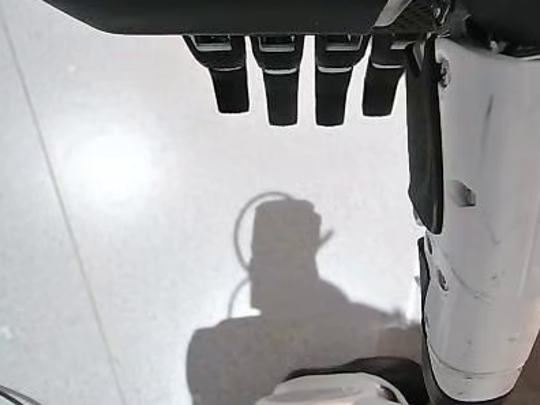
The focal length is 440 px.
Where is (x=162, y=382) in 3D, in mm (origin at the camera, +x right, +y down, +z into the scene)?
(-128, 217, 585)

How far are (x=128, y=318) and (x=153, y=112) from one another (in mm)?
283

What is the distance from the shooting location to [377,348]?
584 mm

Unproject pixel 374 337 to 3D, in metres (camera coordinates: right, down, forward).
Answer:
(0.136, 0.173, 0.586)

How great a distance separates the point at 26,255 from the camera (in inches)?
24.47

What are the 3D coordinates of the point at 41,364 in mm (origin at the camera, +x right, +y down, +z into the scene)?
(-277, 195, 596)

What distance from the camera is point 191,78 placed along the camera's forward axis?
2.189 ft

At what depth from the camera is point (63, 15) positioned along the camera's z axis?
69.3 cm

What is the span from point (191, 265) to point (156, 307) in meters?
0.066

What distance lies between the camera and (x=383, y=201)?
0.620 meters

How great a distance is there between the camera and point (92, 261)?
24.24 inches

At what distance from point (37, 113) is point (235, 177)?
30.1 cm

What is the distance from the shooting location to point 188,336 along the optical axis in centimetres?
59.3

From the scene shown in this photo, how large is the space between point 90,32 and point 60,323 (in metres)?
0.422

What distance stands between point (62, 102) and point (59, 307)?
28.5 centimetres

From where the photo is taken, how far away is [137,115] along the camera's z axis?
2.151ft

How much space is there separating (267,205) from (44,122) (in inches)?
13.50

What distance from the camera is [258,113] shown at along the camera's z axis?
0.653m
